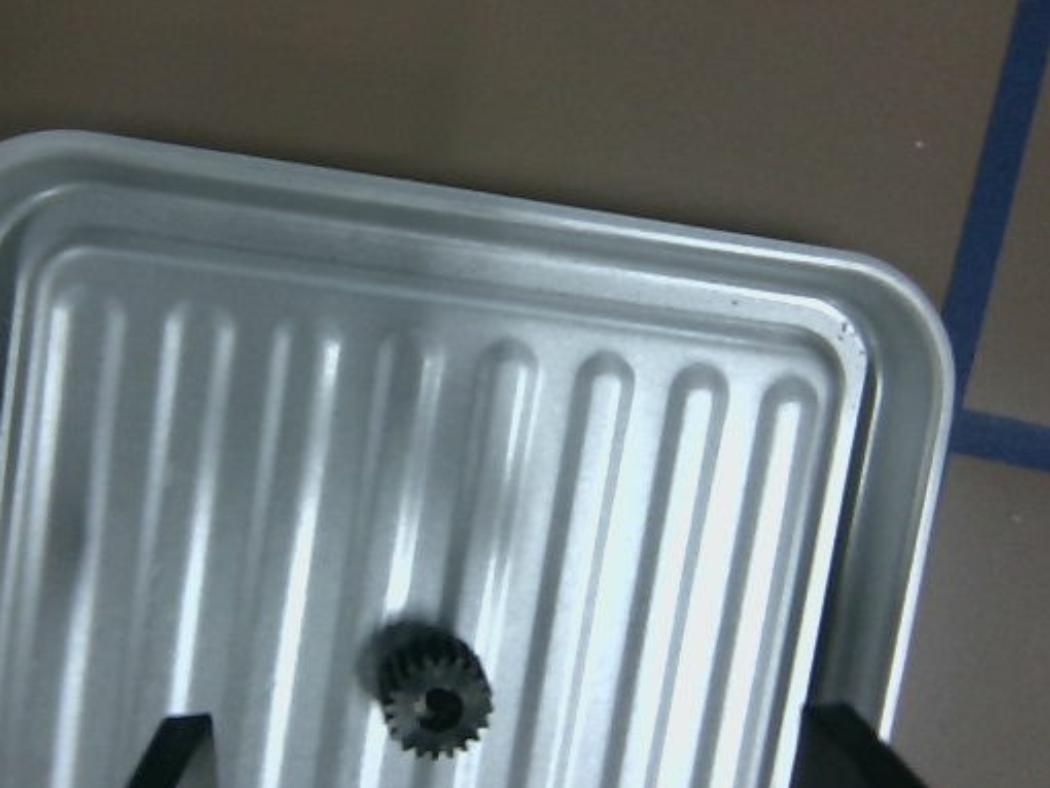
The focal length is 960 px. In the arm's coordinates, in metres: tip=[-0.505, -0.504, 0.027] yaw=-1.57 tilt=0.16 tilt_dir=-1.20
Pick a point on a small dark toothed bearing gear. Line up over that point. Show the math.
Small dark toothed bearing gear: at (431, 688)
Where the gripper would land: (472, 678)
Offset right in the image ≈ -0.008 m
Offset up in the image ≈ -0.002 m
Image right, in the arm's axes = (cos(yaw), sin(yaw)) = (cos(-1.57), sin(-1.57)) = (0.001, -1.000)
Image up, in the arm's axes = (-sin(yaw), cos(yaw)) = (1.000, 0.001)
Move = offset right × image right + offset up × image up = -0.008 × (0.001, -1.000) + (-0.002) × (1.000, 0.001) = (-0.002, 0.008) m
Goal = tip + move = (-0.505, -0.504) + (-0.002, 0.008) = (-0.507, -0.496) m
Distance to move = √((-0.002)² + 0.008²) = 0.008 m
Lined up before the move (within 0.02 m)? 0.008 < 0.02, so yes
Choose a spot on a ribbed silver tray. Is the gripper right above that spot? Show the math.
Ribbed silver tray: at (447, 225)
Where the gripper would land: (472, 678)
Offset right in the image ≈ -0.003 m
Offset up in the image ≈ 0.087 m
Image right, in the arm's axes = (cos(yaw), sin(yaw)) = (cos(-1.57), sin(-1.57)) = (0.001, -1.000)
Image up, in the arm's axes = (-sin(yaw), cos(yaw)) = (1.000, 0.001)
Move = offset right × image right + offset up × image up = -0.003 × (0.001, -1.000) + 0.087 × (1.000, 0.001) = (0.087, 0.003) m
Goal = tip + move = (-0.505, -0.504) + (0.087, 0.003) = (-0.418, -0.501) m
Distance to move = √(0.087² + 0.003²) = 0.087 m
Lined up (within 0.02 m)? 0.087 ≥ 0.02, so no
